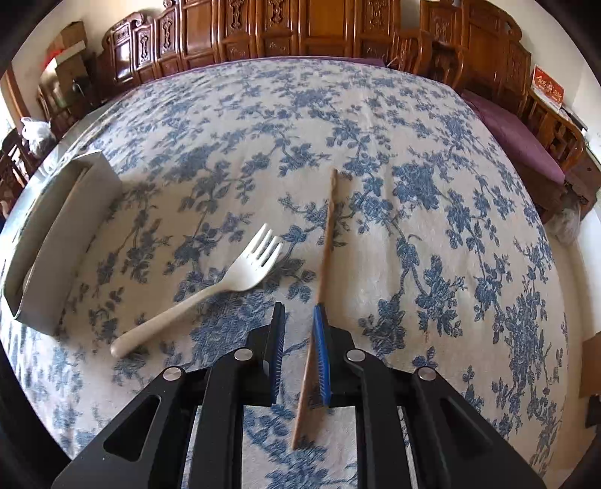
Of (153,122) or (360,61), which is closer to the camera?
(153,122)

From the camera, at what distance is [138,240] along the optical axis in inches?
6.64

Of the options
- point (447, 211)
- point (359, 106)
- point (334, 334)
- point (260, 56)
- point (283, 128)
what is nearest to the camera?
point (334, 334)

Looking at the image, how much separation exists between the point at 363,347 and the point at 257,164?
0.178 metres

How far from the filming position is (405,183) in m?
0.187

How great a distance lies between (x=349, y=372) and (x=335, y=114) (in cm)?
28.3

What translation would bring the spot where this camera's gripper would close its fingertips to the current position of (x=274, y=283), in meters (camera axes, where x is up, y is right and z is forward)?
(0.018, -0.017, 0.017)

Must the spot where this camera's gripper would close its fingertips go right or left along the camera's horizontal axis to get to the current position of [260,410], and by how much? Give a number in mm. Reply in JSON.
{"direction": "left", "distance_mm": 23}

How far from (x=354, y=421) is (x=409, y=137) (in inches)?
11.12

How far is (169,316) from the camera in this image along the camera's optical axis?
0.130 meters

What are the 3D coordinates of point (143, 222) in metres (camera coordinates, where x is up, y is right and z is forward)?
(0.029, -0.145, 0.179)

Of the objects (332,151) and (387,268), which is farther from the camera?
(332,151)

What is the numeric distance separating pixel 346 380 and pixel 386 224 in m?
0.125

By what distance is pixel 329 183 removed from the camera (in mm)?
189

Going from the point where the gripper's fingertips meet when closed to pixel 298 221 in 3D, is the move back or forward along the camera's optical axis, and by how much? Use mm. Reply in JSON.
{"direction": "forward", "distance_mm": 41}

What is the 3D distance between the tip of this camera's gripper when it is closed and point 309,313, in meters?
0.008

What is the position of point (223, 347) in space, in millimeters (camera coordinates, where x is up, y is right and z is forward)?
(-56, -45, 127)

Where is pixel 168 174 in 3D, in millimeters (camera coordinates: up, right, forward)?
(86, -141, 210)

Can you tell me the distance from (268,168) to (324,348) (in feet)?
0.552

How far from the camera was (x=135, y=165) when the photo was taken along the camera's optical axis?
22.9 cm

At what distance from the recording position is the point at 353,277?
0.479 feet

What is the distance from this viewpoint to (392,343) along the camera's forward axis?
0.123 metres

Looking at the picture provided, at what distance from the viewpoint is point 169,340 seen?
0.128 metres

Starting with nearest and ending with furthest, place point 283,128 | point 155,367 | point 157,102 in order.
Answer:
1. point 155,367
2. point 283,128
3. point 157,102

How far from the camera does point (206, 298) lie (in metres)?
0.137

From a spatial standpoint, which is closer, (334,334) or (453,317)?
(334,334)

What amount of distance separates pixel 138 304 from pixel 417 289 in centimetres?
19.9
